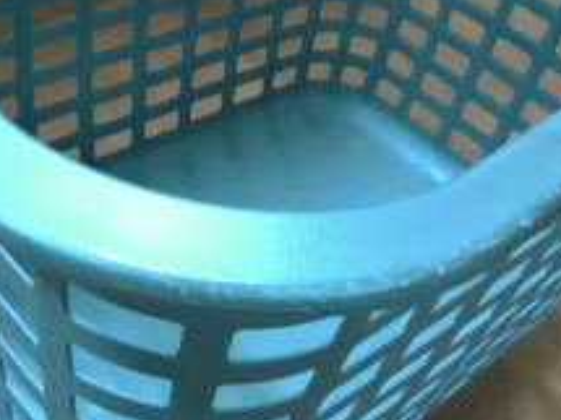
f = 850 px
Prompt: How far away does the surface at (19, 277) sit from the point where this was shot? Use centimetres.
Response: ~17.0 cm

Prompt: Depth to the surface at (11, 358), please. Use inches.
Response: ~8.4 in

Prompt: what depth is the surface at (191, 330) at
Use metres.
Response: ~0.163 m

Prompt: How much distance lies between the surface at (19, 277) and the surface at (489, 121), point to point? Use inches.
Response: ~17.0 in

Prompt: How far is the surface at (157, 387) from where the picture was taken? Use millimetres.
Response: ~190 mm

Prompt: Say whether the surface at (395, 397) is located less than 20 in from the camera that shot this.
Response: yes

